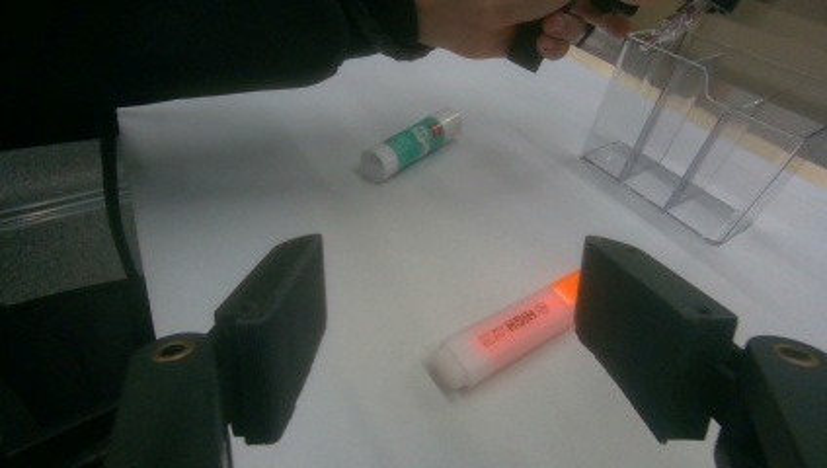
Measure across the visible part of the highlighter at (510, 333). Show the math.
Physical size: about 2.4 cm
Endpoints: (498, 312), (524, 356)
Size in the image = sqrt((524 - 498)^2 + (356 - 312)^2) = 51 px
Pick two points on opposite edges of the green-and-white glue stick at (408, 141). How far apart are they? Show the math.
Physical size: about 2.5 cm
Endpoints: (402, 131), (418, 160)
Size in the image = sqrt((418 - 402)^2 + (160 - 131)^2) = 33 px
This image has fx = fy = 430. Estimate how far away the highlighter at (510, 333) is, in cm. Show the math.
Depth = focal length * physical size / size in the image = 430 * 2.4 / 51 = 20.2 cm
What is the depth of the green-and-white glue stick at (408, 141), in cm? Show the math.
Depth = focal length * physical size / size in the image = 430 * 2.5 / 33 = 32.6 cm
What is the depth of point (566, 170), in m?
0.346
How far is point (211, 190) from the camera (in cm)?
28.9
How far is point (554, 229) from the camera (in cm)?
29.3
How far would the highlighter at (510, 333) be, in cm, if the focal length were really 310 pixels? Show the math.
Depth = focal length * physical size / size in the image = 310 * 2.4 / 51 = 14.6 cm
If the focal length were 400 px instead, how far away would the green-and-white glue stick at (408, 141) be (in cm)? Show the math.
Depth = focal length * physical size / size in the image = 400 * 2.5 / 33 = 30.3 cm
